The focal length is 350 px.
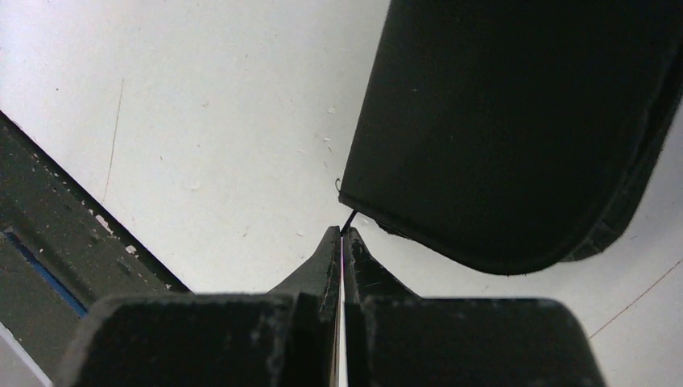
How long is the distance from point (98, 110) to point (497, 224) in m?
0.225

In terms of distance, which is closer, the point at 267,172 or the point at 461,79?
the point at 461,79

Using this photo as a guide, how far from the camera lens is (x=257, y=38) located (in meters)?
0.169

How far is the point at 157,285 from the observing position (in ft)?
0.650

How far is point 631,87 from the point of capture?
9.0cm

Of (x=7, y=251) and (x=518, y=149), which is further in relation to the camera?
(x=7, y=251)

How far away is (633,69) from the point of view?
9.0 centimetres

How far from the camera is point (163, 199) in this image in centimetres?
19.5

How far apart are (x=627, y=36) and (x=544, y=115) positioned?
0.088ft

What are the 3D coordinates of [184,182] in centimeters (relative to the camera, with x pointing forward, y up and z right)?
(18.9, 0.7, -8.8)

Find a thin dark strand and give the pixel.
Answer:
[349,219]

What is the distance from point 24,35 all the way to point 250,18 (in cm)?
16.3

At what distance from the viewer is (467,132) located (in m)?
0.113

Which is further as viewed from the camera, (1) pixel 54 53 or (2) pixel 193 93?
(1) pixel 54 53

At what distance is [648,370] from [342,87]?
167 mm

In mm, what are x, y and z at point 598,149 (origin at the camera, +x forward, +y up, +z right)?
(95, 13, 70)

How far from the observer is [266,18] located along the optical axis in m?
0.167

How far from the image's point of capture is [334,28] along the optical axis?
157 millimetres
